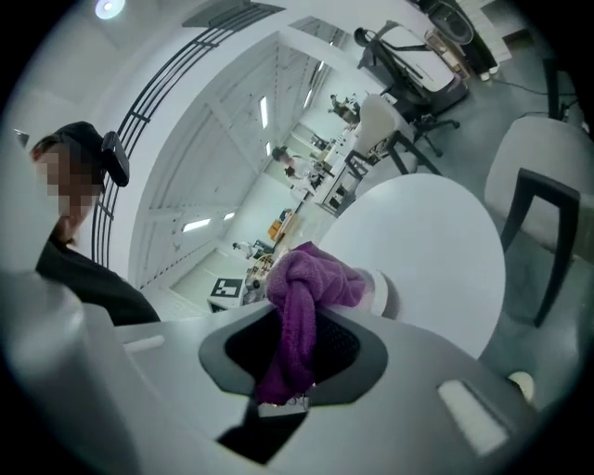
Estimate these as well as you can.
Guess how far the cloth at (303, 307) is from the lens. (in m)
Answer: approximately 0.082 metres
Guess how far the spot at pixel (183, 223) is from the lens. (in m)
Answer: approximately 2.707 metres
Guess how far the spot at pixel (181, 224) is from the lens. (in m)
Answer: approximately 2.661 metres
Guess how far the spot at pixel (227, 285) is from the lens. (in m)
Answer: approximately 0.236 metres
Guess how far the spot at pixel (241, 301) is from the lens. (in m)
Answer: approximately 0.215 metres
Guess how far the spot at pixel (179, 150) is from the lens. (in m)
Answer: approximately 1.532 metres
